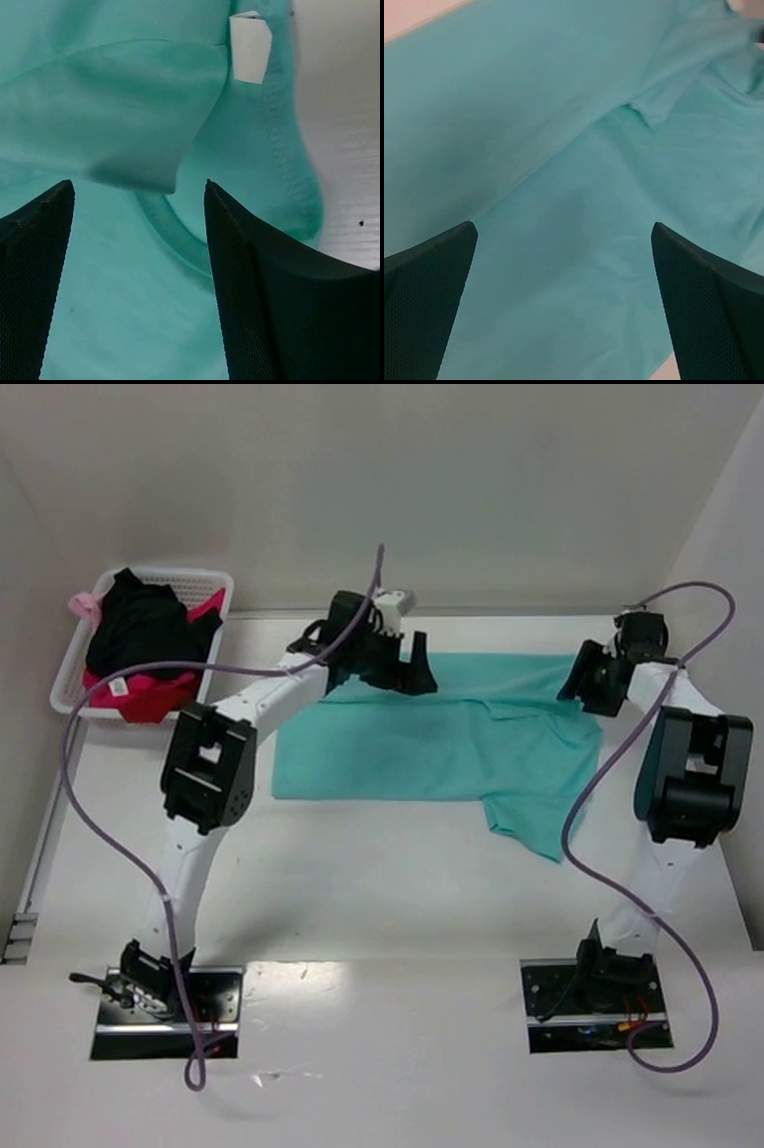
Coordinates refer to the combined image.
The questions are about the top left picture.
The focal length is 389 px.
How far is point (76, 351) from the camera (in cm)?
25.2
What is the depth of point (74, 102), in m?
0.185
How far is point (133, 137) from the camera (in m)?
0.170
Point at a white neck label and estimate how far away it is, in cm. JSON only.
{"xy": [250, 47], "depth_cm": 15.8}
